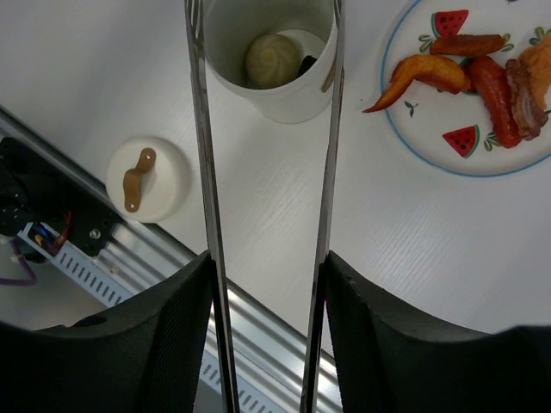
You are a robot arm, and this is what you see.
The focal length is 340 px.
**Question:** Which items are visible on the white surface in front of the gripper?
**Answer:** White container, round lid, plate of food

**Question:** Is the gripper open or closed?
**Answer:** The gripper is open.

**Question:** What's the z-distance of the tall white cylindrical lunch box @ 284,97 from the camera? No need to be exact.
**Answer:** ~10 inches

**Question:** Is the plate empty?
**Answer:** No, the plate has several pieces of food on it.

